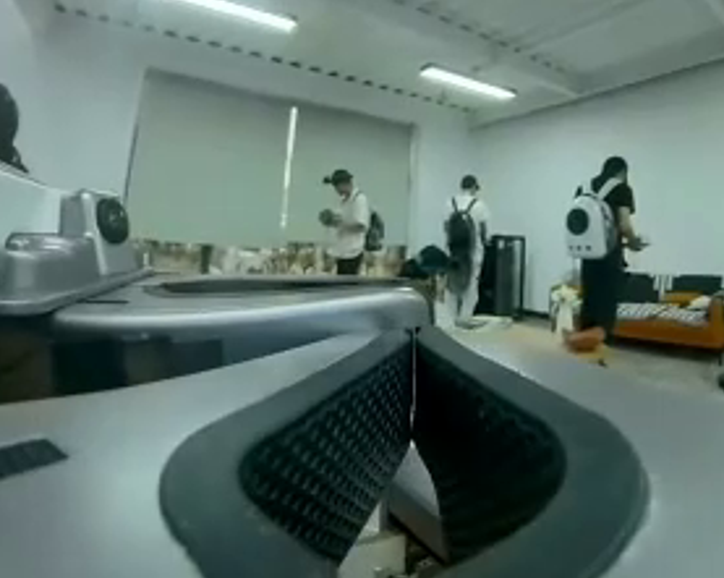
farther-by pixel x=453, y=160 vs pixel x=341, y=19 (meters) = 2.26
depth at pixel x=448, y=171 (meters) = 5.09
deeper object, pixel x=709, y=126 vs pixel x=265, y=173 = pixel x=265, y=173
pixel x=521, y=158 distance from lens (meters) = 4.63
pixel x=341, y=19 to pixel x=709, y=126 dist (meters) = 3.65
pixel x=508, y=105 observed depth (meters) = 4.58
